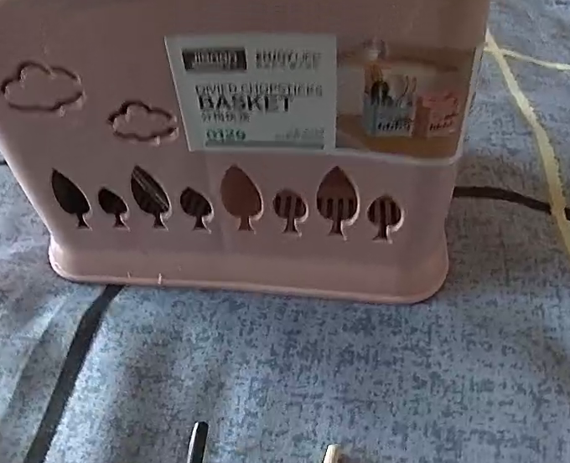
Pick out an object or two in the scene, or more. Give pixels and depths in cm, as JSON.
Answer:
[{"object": "basket", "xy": [266, 212], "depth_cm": 15.3}]

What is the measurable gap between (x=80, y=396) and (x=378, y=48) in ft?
0.416

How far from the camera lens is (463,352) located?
0.486 feet

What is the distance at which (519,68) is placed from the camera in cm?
28.1

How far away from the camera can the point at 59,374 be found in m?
0.147

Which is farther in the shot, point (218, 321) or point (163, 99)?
point (218, 321)

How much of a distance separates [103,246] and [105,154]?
1.61 inches

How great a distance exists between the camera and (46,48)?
0.115 m

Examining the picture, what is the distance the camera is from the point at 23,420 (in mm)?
135

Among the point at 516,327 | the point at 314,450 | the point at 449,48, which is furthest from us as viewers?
the point at 516,327

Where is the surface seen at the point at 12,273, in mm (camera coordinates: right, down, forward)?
(-103, 13, 179)

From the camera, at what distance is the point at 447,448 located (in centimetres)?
12.8

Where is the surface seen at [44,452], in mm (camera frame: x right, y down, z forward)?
(-69, 63, 128)

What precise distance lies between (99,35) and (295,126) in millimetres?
52

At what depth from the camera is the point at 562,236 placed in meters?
0.183

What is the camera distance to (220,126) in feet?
0.430

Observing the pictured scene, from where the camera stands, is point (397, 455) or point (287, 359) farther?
point (287, 359)

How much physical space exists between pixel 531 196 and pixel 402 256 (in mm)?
82
